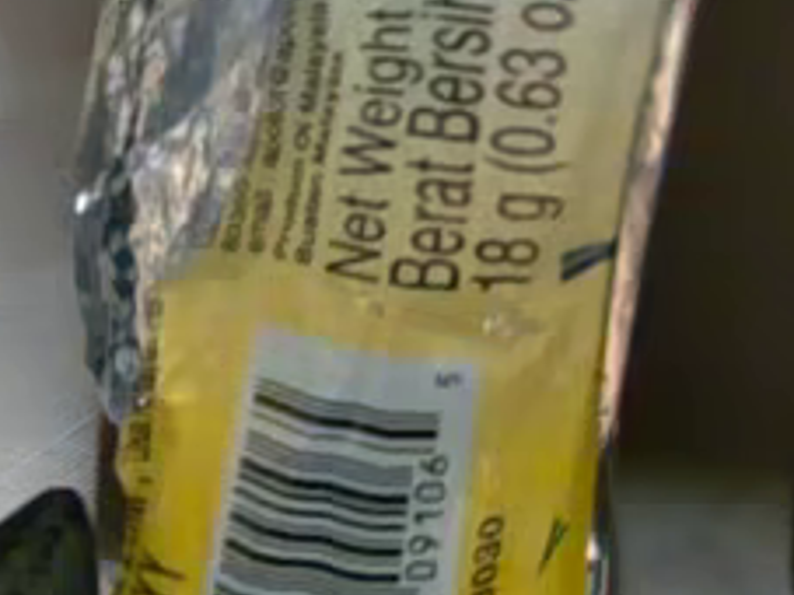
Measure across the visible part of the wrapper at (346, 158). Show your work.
Actual span ~ 3.5 cm
Edge pixels: (88, 109), (641, 214)
Span in the image = sqrt((641 - 88)**2 + (214 - 109)**2) = 563 px
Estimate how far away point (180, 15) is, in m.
0.068
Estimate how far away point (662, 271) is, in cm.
9.6
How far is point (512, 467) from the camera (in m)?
0.068
